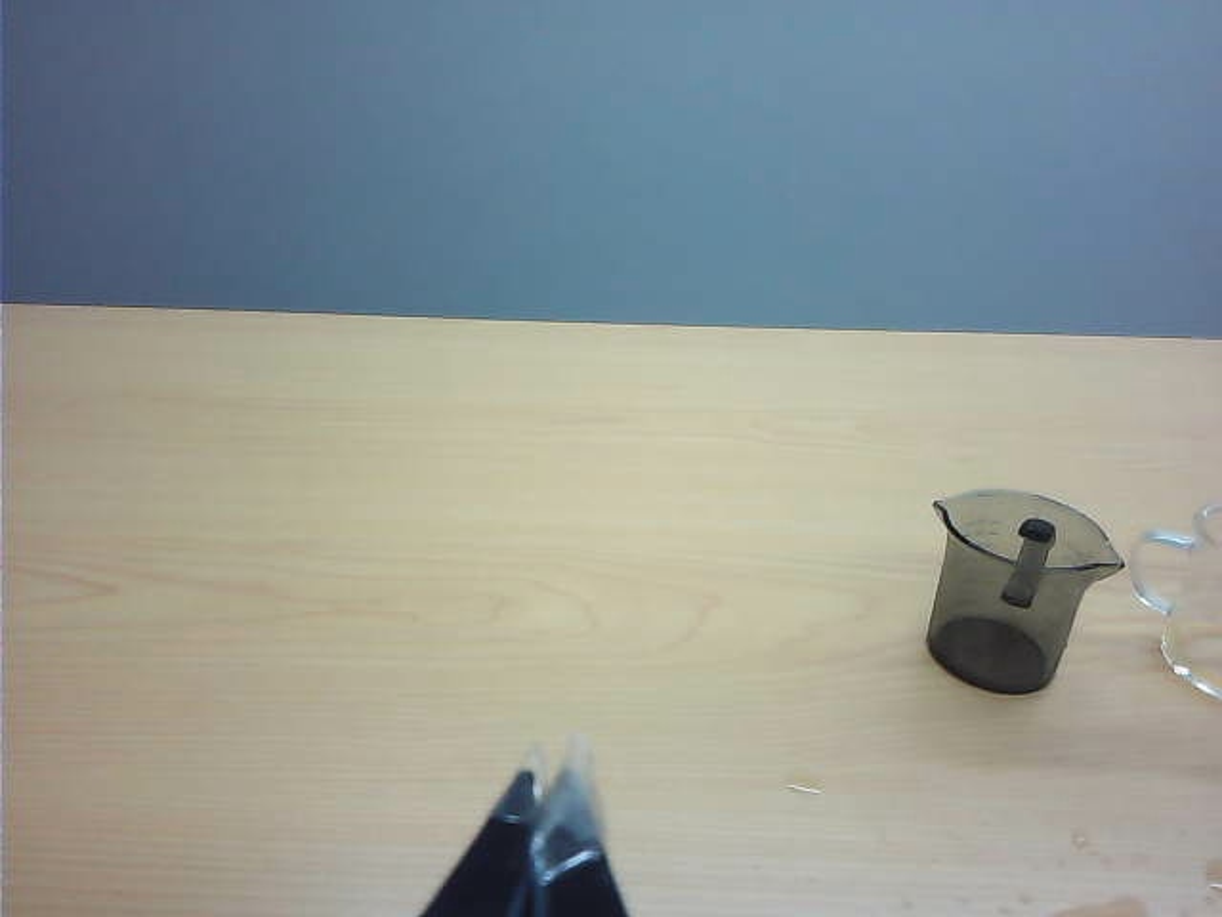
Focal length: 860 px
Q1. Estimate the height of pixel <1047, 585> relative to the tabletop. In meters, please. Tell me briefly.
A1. It's 0.054 m up.

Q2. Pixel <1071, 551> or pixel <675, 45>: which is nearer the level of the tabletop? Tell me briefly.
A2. Pixel <1071, 551> is lower.

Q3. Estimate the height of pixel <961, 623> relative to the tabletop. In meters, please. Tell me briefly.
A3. It's 0.026 m up.

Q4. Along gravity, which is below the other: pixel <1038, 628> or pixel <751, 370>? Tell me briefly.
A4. Pixel <751, 370> is lower.

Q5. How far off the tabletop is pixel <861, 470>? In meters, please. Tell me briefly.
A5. It's 0.000 m up.

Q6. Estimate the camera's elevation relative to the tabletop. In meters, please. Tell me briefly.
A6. It's 0.237 m up.

